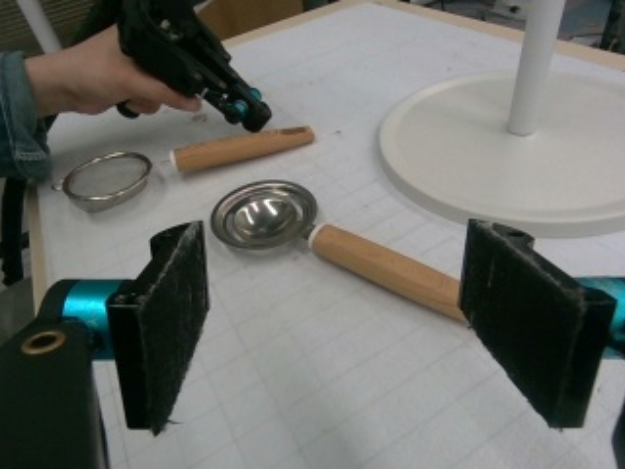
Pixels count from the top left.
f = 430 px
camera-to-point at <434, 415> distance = 0.19 meters.
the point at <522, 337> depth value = 0.08 meters.
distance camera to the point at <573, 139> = 0.31 meters.
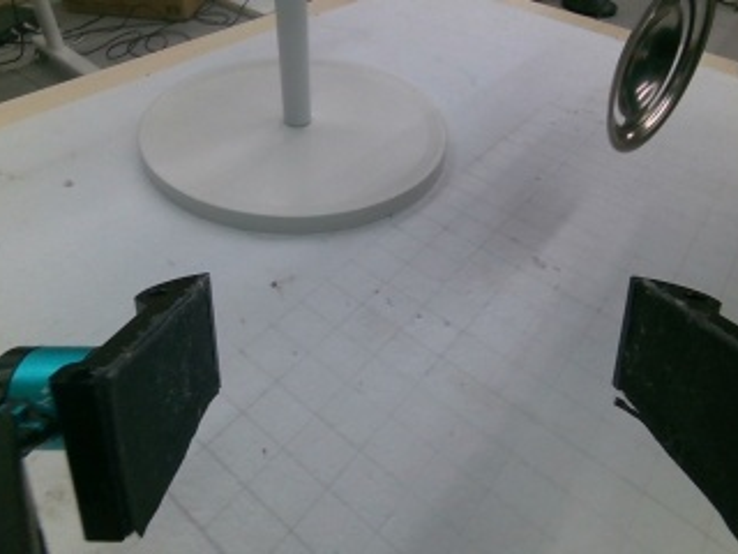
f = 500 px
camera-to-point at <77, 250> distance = 0.26 meters.
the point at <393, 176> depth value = 0.31 meters.
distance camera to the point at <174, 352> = 0.08 meters.
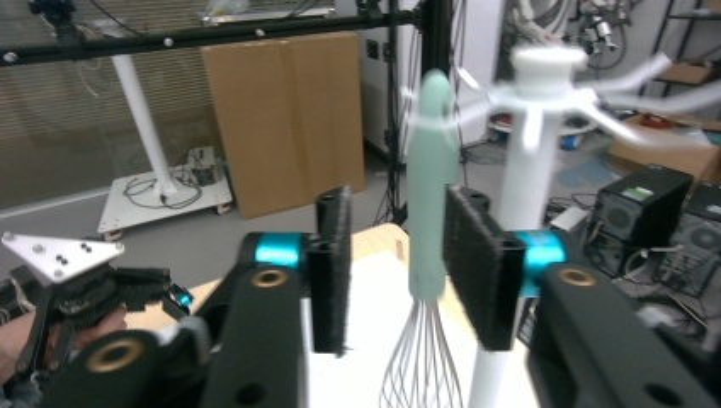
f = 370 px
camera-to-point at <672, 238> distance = 1.35 meters.
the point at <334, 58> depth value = 1.85 meters.
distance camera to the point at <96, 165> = 2.30 meters.
